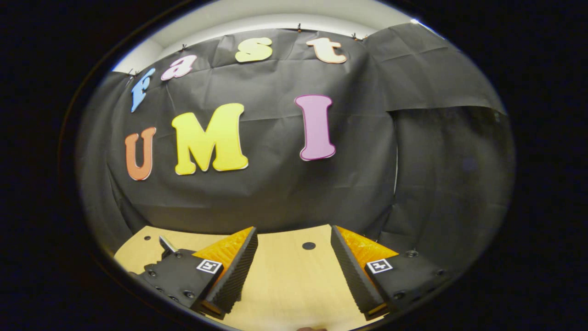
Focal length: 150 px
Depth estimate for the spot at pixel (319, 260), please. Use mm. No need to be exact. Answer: 449 mm
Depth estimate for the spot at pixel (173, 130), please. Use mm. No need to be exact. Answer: 535 mm
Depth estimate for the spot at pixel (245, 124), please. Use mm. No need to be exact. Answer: 621 mm
